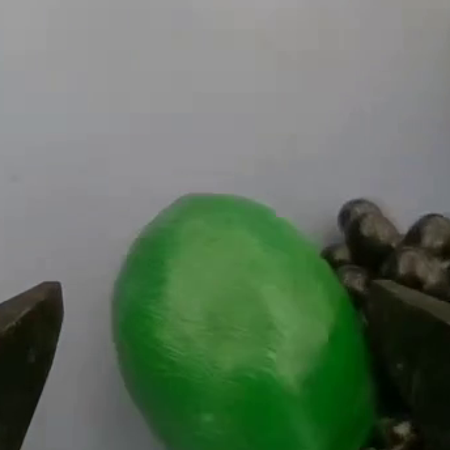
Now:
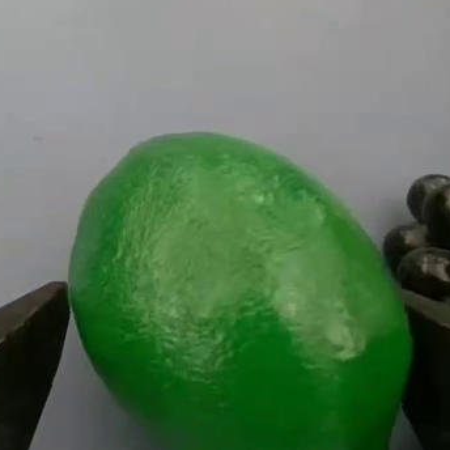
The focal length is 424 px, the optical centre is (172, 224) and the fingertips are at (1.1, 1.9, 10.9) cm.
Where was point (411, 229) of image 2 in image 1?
[339, 248]
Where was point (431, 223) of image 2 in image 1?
[350, 243]
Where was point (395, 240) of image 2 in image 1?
[328, 255]
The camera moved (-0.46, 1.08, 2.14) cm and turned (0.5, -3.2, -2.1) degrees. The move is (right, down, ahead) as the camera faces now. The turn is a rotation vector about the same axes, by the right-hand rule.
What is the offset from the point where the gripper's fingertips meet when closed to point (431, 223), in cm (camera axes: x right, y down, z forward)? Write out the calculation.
Match in image 1: (350, 243)
Lens distortion: small
Without the rotation = (350, 243) rotated by (-0.5, 3.2, 2.1) degrees = (378, 254)
Shift in x = 378 - 431 = -53 px
Pixels from centre = 378 - 172 = 206 px
Depth = (focal length × move right - pixels from centre × move ahead) / shift = (424 × (-0.46) - 206 × 2.14) / (-53) = (-195.04 - 440.84) / (-53) = -635.88 / (-53) = 12.0 cm
Right of the camera = (x - centre x) × depth / focal length = (431 - 172) × 12.0 / 424 = 7.3 cm
Down from the camera = (y - centre y) × depth / focal length = (223 - 224) × 12.0 / 424 = 0.0 cm
Offset = (right, down, depth) - fingertips = (7.3, 0.0, 12.0) - (1.1, 1.9, 10.9) = (6.2, -1.9, 1.1) cm
Between the fingers? no
